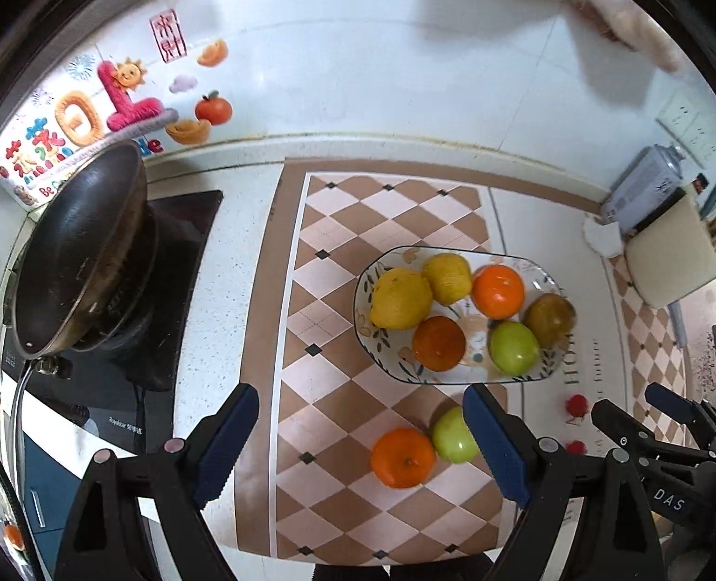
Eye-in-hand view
1. How far is the spot at pixel (186, 419) away from the spot at pixel (500, 420)?
[a] 144.7 cm
[b] 54.6 cm
[c] 88.9 cm
[d] 33.5 cm
[d]
2. Of the two, the spot at pixel (331, 120) and the spot at pixel (408, 337), which one is farther back?
[a] the spot at pixel (408, 337)
[b] the spot at pixel (331, 120)
[b]
3. Along the viewing direction, how far away is the spot at pixel (173, 364)?
[a] 77.5 cm
[b] 29.2 cm
[c] 18.0 cm
[d] 47.6 cm
[b]
